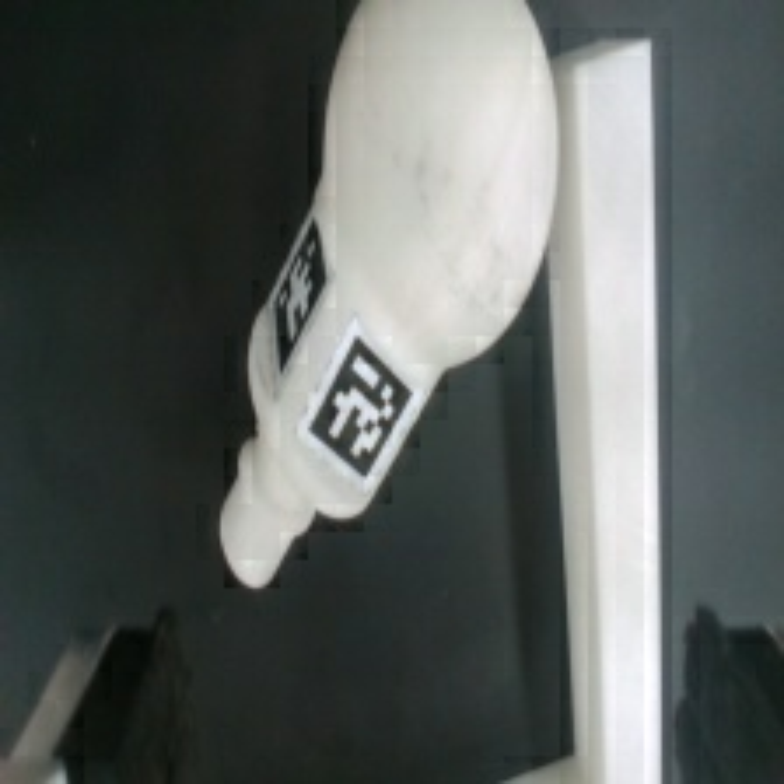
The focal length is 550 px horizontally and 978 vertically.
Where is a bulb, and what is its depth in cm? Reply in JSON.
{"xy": [421, 243], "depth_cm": 12.3}
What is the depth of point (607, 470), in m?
0.17
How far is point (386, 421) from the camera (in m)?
0.14
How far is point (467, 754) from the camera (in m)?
0.22
